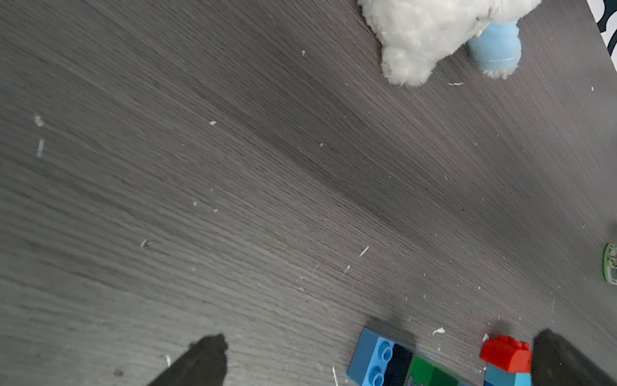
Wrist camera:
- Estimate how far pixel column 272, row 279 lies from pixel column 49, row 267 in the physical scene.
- 10.1 centimetres
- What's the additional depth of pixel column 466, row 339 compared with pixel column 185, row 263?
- 11.0 centimetres
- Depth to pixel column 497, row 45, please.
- 25.5 centimetres
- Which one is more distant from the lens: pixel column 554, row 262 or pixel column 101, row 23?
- Pixel column 554, row 262
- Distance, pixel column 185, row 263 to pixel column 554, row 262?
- 43.6 centimetres
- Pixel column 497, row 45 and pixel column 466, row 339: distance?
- 25.4 centimetres
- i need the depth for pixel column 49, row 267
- 17.0 centimetres
